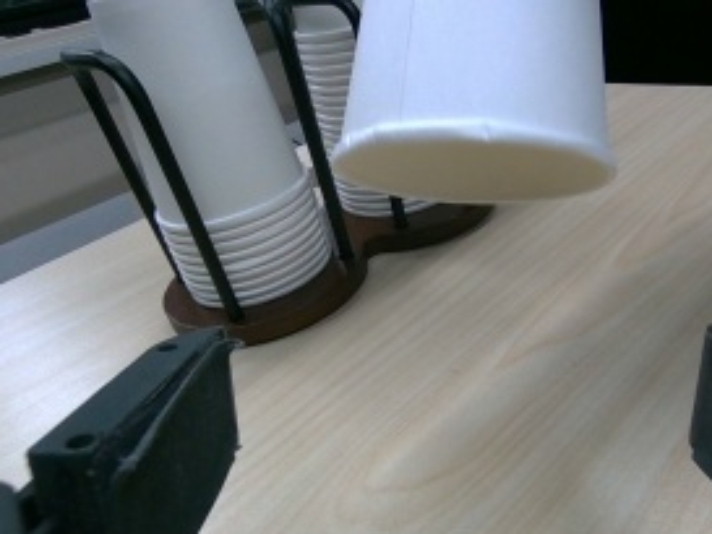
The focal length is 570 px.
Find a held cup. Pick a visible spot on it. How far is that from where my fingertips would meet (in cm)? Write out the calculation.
Where the fingertips would meet: pixel (468, 350), depth ≈ 11.4 cm
Held cup: pixel (473, 89), depth ≈ 12.3 cm
Ahead = object depth - fingertip depth = 12.3 - 11.4 = 0.9 cm
Right of the fingertips ≈ 0.2 cm
Down from the fingertips ≈ -5.6 cm
Straight-line distance = √(ahead² + right² + down²) = √(0.9² + 0.2² + (-5.6)²) = 5.7 cm
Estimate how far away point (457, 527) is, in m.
0.17
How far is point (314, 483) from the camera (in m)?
0.19
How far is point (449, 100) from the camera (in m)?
0.12
